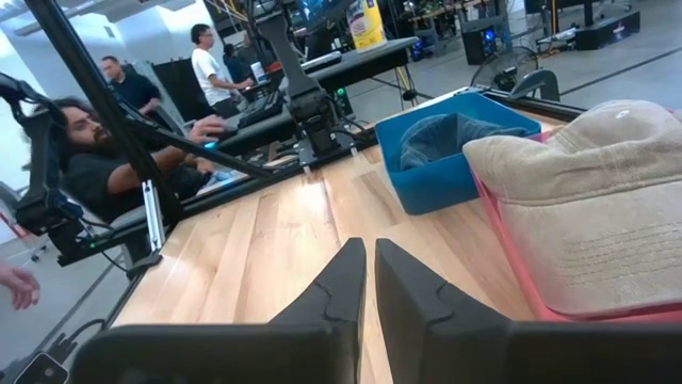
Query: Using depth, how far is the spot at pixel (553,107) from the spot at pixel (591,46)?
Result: 380.4 centimetres
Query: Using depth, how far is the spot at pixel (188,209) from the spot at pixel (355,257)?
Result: 75.5 centimetres
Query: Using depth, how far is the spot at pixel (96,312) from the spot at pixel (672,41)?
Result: 415.4 centimetres
